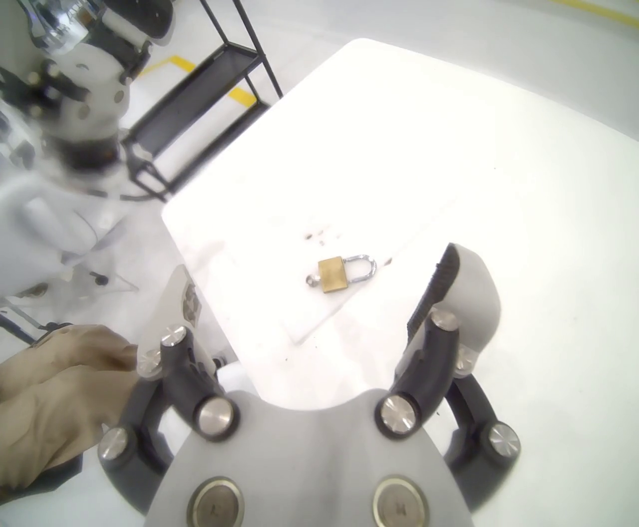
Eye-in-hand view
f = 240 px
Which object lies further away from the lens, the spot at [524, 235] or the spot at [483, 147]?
the spot at [483, 147]
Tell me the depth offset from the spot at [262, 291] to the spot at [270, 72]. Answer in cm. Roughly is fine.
69cm
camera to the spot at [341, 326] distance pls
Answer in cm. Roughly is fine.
31cm
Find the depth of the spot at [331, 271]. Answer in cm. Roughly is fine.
33cm
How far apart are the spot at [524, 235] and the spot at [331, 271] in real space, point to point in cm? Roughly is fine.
24cm
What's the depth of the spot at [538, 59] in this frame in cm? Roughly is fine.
102cm
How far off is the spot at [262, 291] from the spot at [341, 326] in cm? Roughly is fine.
13cm
